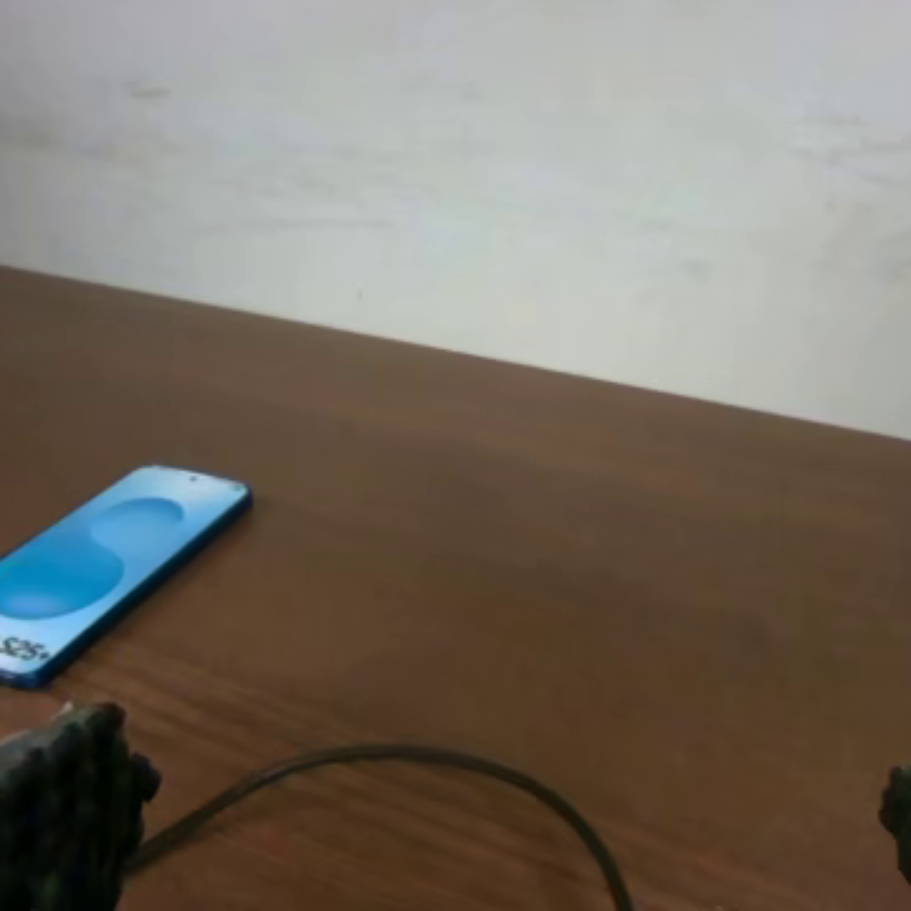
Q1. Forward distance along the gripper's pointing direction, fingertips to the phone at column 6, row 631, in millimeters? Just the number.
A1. 206

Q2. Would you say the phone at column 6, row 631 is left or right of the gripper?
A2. left

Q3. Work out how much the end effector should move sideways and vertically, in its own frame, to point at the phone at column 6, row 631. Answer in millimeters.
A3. 220 left; 138 down

